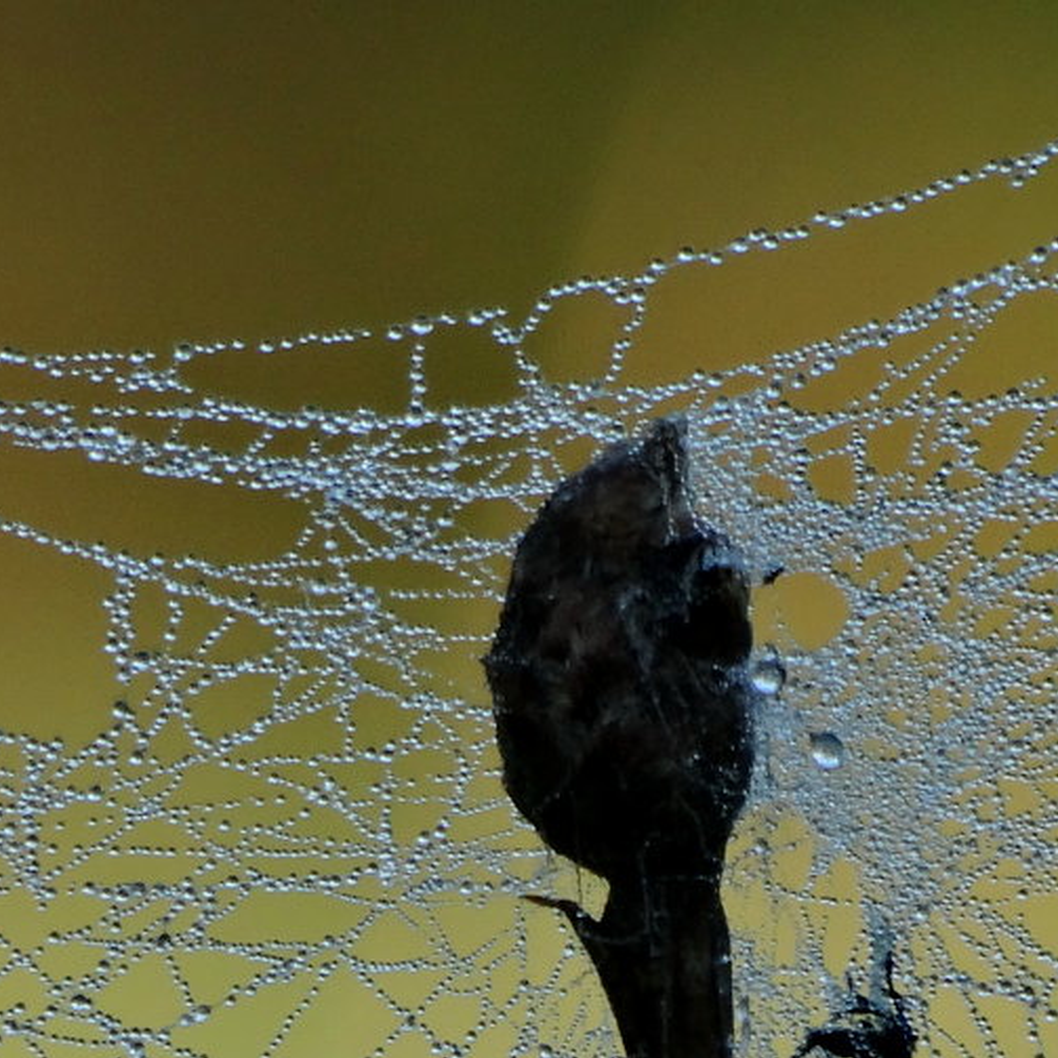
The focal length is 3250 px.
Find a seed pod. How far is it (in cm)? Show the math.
Position in the image: (627, 672)
Opposite edges: (619, 449), (632, 873)
Size in pixels = √((632 - 619)² + (873 - 449)²) = 424 px
True size ≈ 1.0 cm
Depth = focal length × true size / size in pixels = 3250 × 1.0 / 424 = 7.7 cm
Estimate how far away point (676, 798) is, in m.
0.08
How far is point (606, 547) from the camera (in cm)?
7.5
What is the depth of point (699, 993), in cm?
8.0
